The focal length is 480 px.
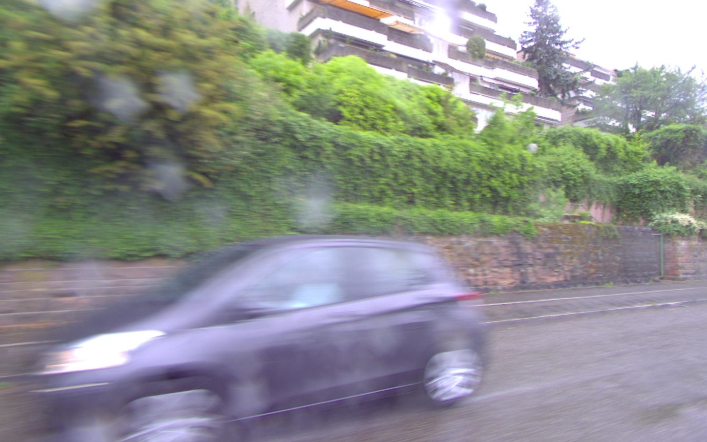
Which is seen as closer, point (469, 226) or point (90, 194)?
point (90, 194)

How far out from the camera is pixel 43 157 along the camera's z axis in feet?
25.7

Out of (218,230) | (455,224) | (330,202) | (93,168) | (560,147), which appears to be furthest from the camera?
(560,147)

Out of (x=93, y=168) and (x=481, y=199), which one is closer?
(x=93, y=168)

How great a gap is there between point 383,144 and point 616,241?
992cm

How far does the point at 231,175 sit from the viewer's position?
31.7ft

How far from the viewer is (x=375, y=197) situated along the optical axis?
1222cm

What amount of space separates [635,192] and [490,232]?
10602 millimetres

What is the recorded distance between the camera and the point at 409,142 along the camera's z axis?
12598 mm

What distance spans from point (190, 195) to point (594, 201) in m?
17.4

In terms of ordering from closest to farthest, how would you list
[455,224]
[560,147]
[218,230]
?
[218,230] < [455,224] < [560,147]

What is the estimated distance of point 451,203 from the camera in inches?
540

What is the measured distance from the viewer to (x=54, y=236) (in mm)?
7424

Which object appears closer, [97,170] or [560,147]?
[97,170]

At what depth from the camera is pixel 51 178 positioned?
7891 millimetres

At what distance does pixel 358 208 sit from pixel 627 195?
15003mm

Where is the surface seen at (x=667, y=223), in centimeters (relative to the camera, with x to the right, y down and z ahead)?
(1170, 10, 1891)

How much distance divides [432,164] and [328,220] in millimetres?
3978

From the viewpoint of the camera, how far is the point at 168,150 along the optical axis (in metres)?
8.33

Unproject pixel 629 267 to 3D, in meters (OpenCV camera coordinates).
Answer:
(9.51, 1.57, 17.34)

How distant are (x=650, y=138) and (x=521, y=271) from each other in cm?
1441

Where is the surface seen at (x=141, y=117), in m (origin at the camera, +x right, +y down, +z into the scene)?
(-3.59, -1.68, 7.92)

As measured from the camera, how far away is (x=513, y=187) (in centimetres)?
1541
